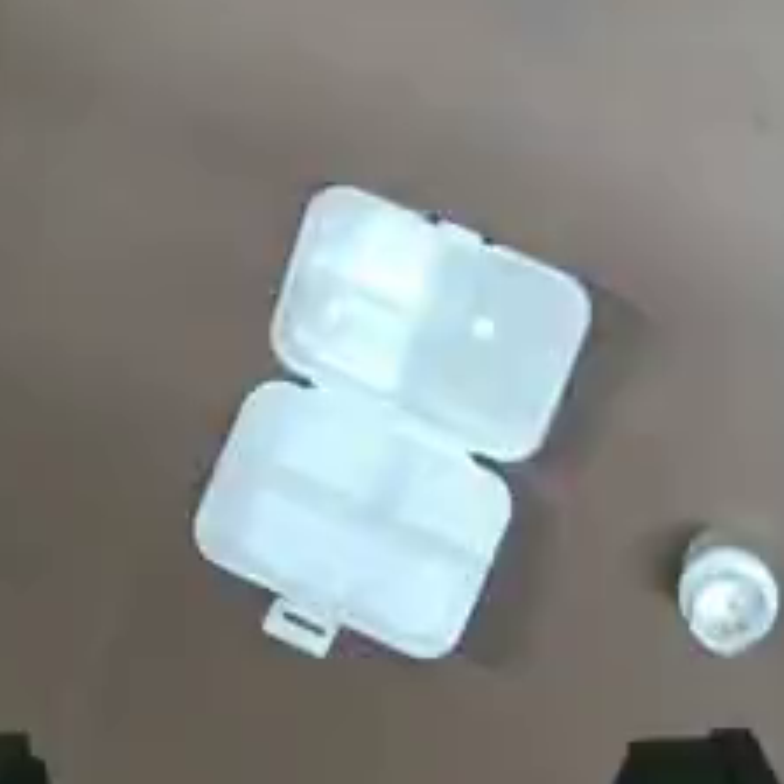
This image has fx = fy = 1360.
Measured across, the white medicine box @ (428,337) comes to 3.9 inches.
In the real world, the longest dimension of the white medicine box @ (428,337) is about 6.5 inches.
